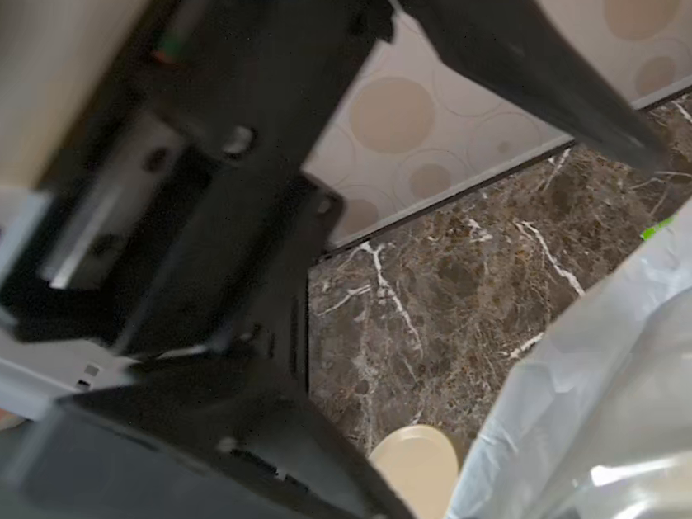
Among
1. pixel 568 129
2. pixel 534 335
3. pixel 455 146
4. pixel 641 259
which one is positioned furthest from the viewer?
pixel 455 146

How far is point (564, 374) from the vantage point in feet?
0.65

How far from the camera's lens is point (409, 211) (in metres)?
0.79

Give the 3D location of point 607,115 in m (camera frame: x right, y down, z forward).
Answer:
(0.052, -0.027, 0.101)

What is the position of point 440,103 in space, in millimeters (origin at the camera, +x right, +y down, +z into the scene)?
(119, -181, 681)

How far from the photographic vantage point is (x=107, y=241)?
13.6 centimetres

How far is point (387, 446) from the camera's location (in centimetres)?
42.1

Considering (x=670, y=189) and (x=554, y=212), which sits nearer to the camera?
(x=670, y=189)

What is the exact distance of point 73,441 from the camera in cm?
12.0

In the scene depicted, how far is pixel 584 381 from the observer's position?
0.20 meters

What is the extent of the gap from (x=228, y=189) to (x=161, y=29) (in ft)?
0.11

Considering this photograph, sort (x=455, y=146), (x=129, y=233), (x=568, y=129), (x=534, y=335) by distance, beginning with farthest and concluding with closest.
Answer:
1. (x=455, y=146)
2. (x=534, y=335)
3. (x=129, y=233)
4. (x=568, y=129)

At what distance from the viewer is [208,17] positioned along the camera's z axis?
11.9 cm

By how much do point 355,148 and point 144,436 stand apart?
63.1 cm

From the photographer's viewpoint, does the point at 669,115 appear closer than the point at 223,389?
No

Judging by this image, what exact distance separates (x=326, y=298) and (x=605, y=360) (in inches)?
21.08

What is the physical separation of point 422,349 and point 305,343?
0.15m

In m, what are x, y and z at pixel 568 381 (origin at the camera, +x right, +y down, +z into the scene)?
(0.084, 0.044, 0.198)

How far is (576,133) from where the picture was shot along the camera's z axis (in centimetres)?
10.8

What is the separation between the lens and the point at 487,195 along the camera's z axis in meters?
0.67

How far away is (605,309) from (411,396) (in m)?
0.39

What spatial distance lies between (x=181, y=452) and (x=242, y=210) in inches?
2.05
